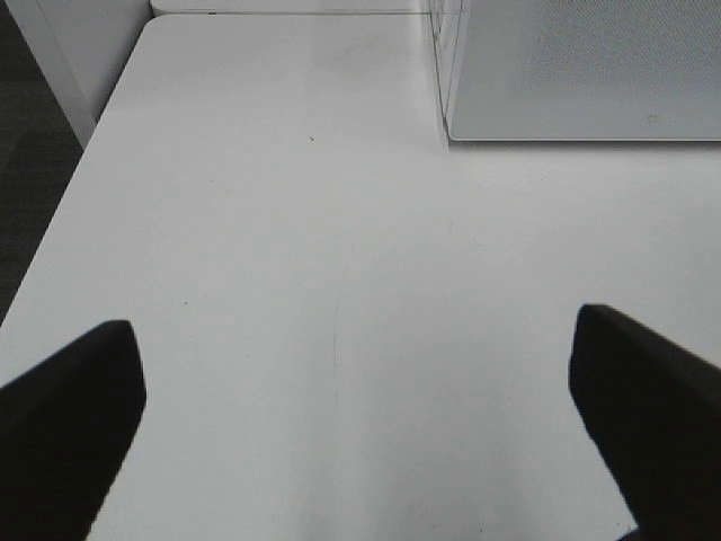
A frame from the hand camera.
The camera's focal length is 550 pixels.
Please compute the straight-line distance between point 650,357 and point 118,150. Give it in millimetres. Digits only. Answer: 539
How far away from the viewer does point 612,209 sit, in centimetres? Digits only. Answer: 48.0
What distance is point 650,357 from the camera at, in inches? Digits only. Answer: 3.7
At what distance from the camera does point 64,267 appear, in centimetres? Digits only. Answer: 44.9
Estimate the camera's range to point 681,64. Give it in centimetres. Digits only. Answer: 45.5
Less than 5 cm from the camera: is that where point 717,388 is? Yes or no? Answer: No.
